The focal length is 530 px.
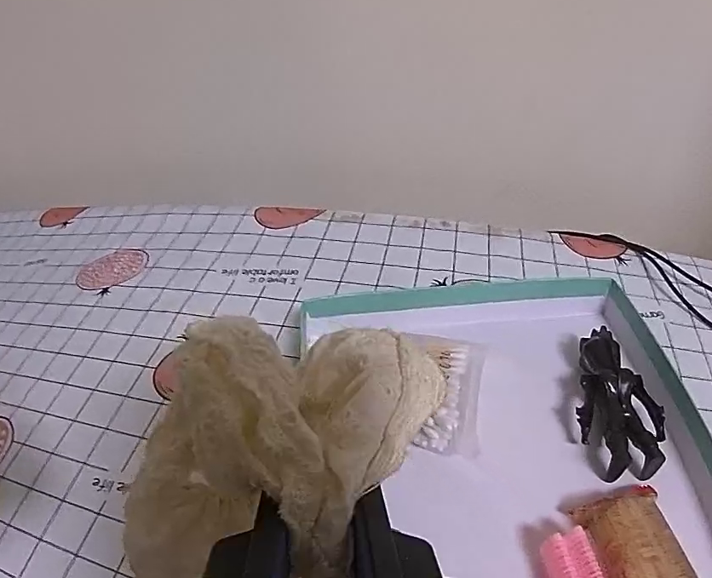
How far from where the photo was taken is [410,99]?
1.511 ft

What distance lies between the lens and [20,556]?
22.3cm

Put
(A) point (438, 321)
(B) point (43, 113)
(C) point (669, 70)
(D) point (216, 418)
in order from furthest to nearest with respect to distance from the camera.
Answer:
(B) point (43, 113), (C) point (669, 70), (A) point (438, 321), (D) point (216, 418)

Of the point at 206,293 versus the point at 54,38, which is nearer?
the point at 206,293

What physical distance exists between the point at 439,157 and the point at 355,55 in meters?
0.122

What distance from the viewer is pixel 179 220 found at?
0.508 metres

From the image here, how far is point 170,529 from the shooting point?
0.109 m

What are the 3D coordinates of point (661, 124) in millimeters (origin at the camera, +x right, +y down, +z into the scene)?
(284, -160, 413)

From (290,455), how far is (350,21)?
43.2cm

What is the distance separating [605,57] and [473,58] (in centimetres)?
12.0

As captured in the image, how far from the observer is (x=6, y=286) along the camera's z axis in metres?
0.445

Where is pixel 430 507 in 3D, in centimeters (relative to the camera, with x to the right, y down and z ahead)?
(4.0, 11.0, 24.9)

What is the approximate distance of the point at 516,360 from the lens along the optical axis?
0.329m

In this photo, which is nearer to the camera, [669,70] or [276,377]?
[276,377]

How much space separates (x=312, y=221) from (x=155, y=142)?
0.215 meters

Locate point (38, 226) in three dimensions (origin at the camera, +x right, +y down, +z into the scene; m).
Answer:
(-0.372, -0.085, 0.540)

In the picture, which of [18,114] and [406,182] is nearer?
[406,182]

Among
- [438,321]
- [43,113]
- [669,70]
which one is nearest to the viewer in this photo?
[438,321]

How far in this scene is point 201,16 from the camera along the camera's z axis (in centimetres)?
45.5

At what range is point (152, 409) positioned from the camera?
31.2 cm

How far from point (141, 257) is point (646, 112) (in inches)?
19.15

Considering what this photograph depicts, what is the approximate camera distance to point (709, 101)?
1.263 feet

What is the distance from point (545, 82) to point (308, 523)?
1.444ft
